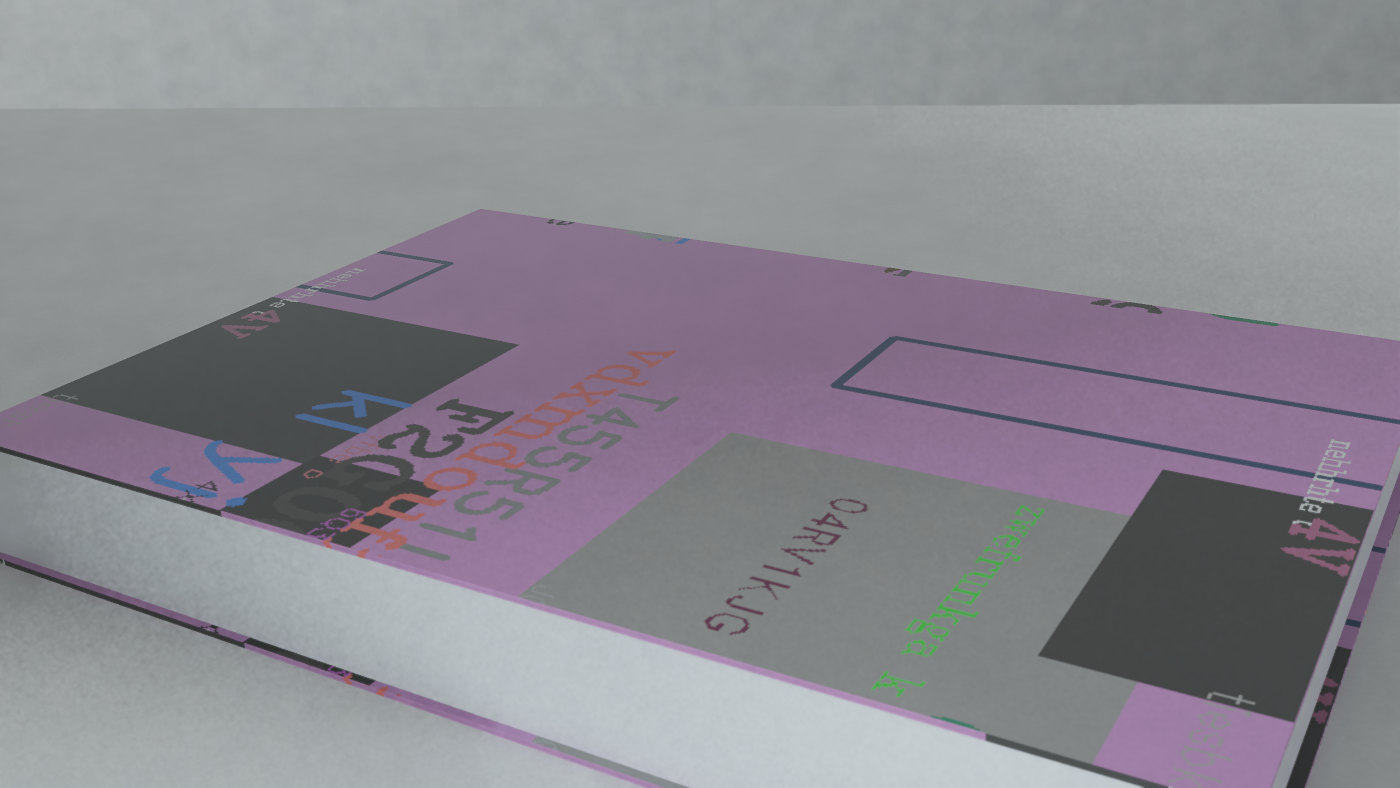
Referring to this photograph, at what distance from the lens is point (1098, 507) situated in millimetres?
206

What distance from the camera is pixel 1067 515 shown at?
0.671ft

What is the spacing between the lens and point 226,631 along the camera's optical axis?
226 mm

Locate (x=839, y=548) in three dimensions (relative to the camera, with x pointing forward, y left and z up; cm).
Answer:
(19.8, -1.8, -2.0)

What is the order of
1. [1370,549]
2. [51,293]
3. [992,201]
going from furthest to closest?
[992,201] > [51,293] > [1370,549]

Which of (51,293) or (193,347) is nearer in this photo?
(193,347)

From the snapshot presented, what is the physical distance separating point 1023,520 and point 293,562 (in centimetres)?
10.0

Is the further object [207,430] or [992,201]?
[992,201]

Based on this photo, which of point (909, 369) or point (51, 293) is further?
point (51, 293)

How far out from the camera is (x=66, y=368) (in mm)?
329

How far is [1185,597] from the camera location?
0.184 metres

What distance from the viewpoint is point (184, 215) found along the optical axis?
0.436 meters

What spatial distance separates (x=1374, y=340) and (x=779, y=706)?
0.140m

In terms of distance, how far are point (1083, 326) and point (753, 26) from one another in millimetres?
3120

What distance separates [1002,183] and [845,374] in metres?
0.204

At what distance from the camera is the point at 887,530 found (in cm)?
20.2

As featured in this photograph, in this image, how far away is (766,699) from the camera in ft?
0.580

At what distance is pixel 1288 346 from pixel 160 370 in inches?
7.57

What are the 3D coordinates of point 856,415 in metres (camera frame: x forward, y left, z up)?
(0.237, -0.024, -0.003)

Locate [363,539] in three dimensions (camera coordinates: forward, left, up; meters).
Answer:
(0.205, 0.045, -0.020)

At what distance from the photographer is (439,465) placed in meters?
0.225

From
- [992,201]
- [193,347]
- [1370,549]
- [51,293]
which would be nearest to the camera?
[1370,549]

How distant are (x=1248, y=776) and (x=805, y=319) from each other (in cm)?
13.9
